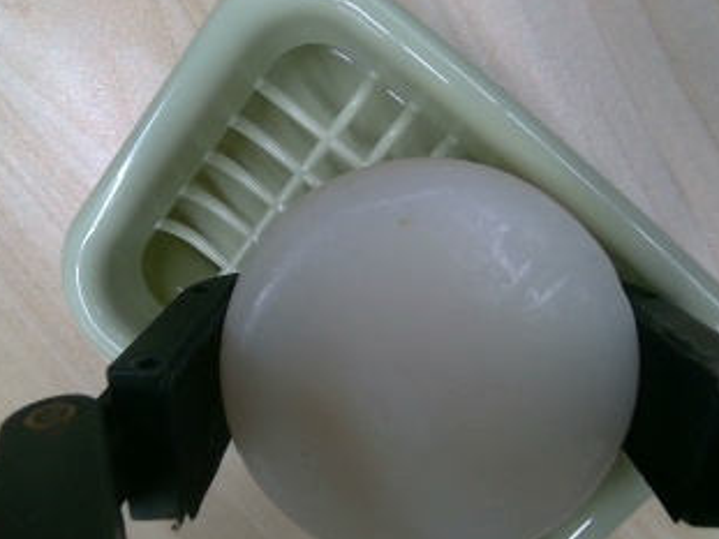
Input: depth check: the point at x=468, y=239 vs the point at x=373, y=100, which is farther
Output: The point at x=373, y=100.
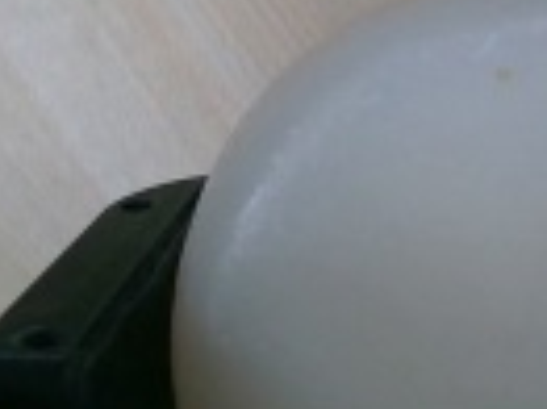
Input: depth check: the point at x=106, y=81 vs the point at x=398, y=302, which is farther
Output: The point at x=106, y=81.
